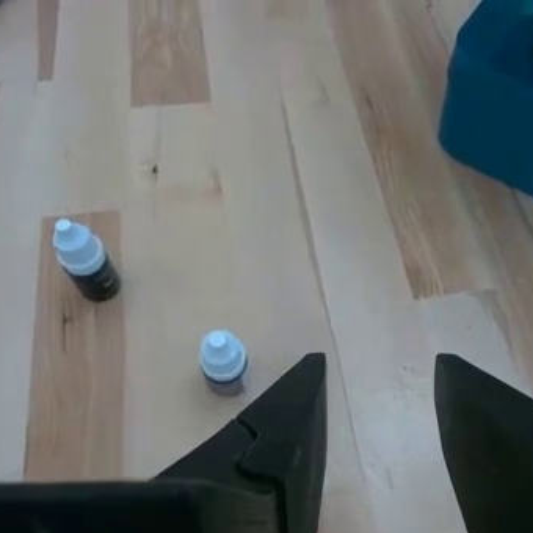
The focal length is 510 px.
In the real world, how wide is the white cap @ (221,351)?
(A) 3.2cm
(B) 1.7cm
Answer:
(B)
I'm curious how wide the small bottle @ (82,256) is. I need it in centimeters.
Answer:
1.7cm
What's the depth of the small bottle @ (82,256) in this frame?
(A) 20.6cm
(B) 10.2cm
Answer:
(A)
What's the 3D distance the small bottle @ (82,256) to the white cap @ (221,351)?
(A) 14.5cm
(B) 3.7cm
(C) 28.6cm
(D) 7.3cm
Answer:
(D)
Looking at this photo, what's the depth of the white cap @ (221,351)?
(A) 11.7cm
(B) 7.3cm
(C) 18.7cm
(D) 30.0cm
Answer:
(C)
